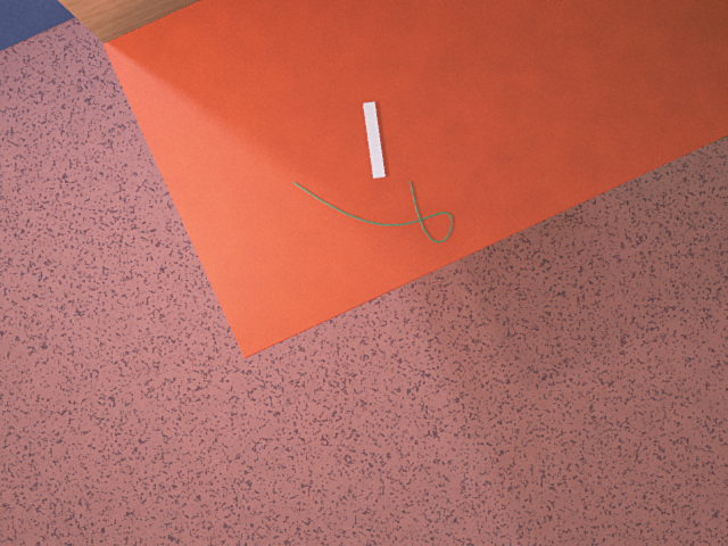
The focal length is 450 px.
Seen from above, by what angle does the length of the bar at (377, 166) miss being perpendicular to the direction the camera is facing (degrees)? 82 deg
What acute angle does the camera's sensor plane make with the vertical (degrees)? 88 deg
